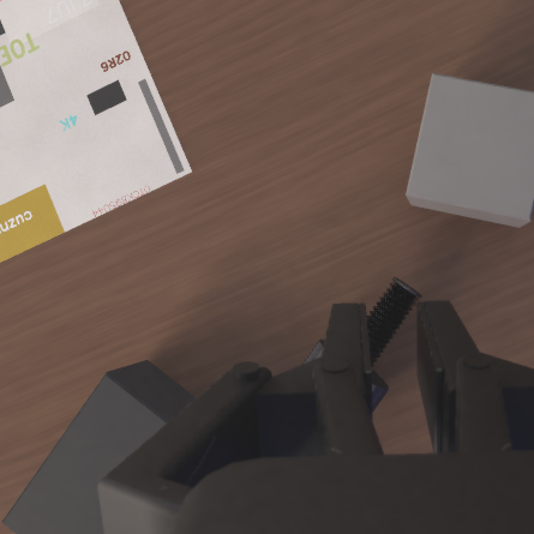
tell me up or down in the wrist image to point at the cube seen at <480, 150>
up

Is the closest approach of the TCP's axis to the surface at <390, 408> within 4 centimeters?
no

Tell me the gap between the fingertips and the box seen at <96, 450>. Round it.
about 13 centimeters

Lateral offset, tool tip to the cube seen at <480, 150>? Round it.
right: 3 centimeters

